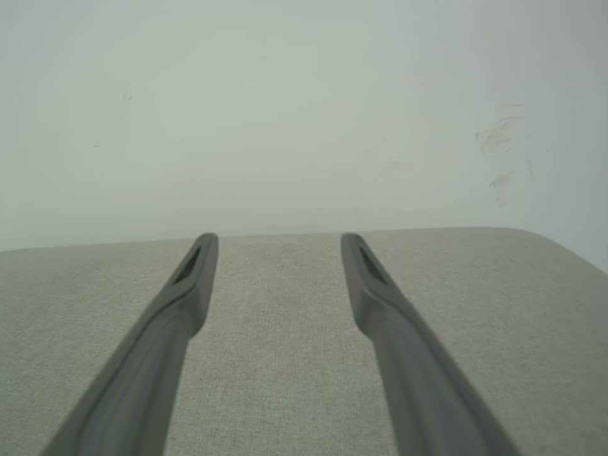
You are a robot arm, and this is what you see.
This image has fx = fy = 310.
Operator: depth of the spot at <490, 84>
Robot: Around 596 mm.
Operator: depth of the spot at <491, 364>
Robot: Around 267 mm.
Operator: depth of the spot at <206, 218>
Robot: Around 715 mm.
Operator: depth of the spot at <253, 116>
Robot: Around 624 mm.
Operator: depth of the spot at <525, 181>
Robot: Around 667 mm.
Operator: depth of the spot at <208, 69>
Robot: Around 589 mm.
